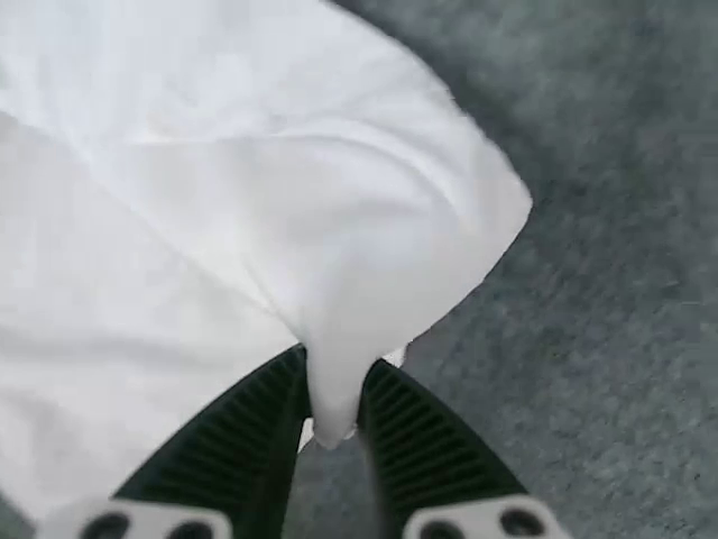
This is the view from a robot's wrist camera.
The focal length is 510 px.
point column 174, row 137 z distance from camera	0.192 m
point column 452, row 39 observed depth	0.204 m
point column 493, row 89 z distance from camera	0.211 m
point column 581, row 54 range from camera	0.211 m
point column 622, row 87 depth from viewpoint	0.216 m
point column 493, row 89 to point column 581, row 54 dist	0.039 m
